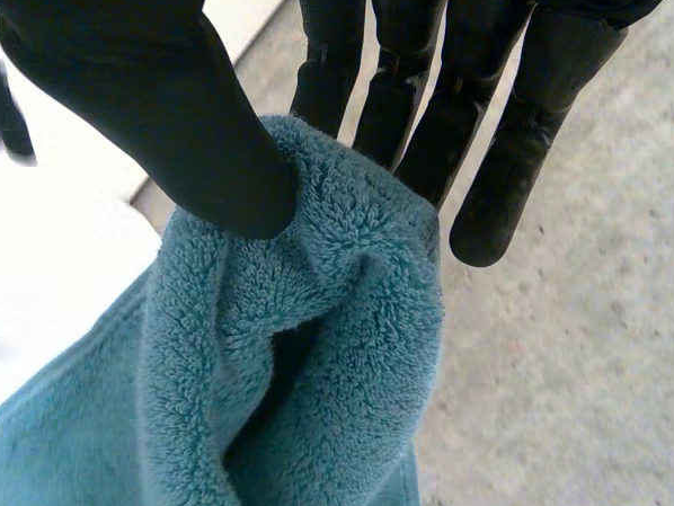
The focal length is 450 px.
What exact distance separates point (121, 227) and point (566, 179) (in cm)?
71.2

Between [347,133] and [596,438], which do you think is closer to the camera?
[596,438]

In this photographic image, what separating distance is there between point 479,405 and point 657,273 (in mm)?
260

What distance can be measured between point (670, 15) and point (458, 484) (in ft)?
2.138

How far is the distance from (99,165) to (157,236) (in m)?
0.163

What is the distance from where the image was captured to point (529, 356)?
54.5cm

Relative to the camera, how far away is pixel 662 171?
52.3 centimetres

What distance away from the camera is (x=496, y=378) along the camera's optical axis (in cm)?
55.6

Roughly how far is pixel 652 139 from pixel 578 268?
7.19 inches

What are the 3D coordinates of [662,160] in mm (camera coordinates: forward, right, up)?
(526, 393, 112)

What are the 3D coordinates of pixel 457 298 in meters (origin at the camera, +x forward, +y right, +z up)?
(0.598, 0.162, -0.061)

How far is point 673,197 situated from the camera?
1.683ft

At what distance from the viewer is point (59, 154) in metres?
0.754

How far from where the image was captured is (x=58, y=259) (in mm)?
576

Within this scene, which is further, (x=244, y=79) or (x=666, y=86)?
(x=244, y=79)

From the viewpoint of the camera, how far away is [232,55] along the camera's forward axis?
853 mm

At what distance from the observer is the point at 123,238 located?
2.455 ft

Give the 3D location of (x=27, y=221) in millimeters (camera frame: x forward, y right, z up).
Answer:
(592, -413, 42)

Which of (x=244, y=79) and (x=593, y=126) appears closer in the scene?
(x=593, y=126)

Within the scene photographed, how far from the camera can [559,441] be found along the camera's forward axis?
51.1 centimetres

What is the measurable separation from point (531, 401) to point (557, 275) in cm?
15.8
